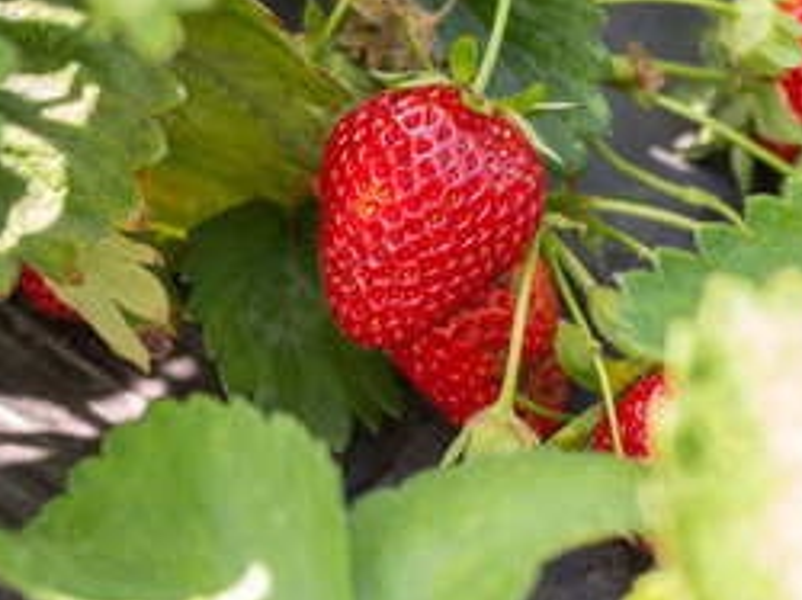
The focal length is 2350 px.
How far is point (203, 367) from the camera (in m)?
0.377
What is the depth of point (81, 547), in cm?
28.5
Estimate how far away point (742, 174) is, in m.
0.391
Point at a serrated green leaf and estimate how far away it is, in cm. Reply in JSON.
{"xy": [200, 543], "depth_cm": 28.0}
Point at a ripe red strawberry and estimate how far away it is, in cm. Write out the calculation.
Pixel: (421, 210)
Endpoints: (354, 338), (473, 110)
Size in pixels = √((473 − 354)² + (338 − 110)²) = 257 px
True size ≈ 3.7 cm
Distance from the camera = focal length × true size / size in pixels = 2350 × 3.7 / 257 = 33.8 cm
